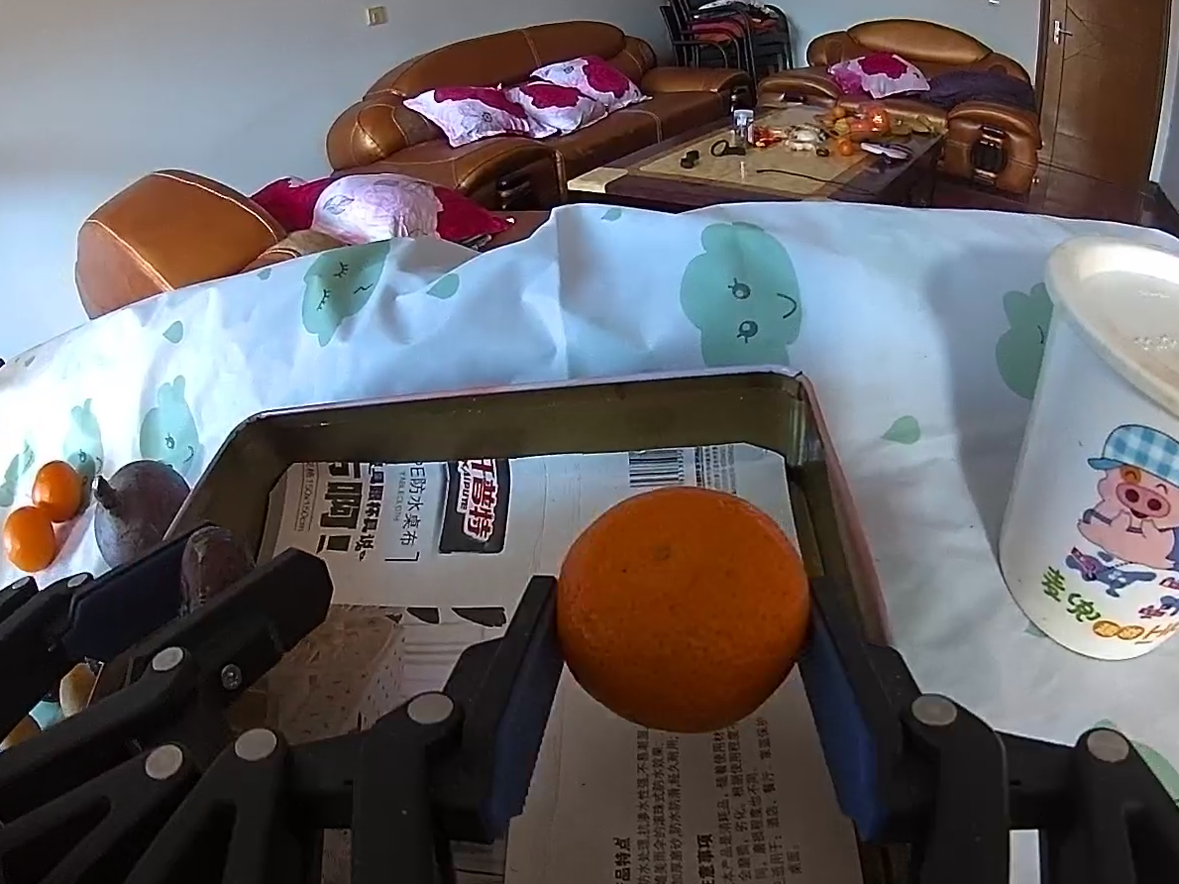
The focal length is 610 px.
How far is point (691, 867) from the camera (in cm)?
11.2
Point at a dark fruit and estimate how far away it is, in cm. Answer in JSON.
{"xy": [214, 541], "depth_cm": 12.1}
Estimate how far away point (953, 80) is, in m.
2.653
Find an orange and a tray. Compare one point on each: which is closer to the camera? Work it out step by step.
Orange: at (682, 595), depth ≈ 9.4 cm
Tray: at (765, 407), depth ≈ 18.9 cm
Compare the depths: 9.4 < 18.9
Closer to the camera: orange
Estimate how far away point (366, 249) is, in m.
0.250
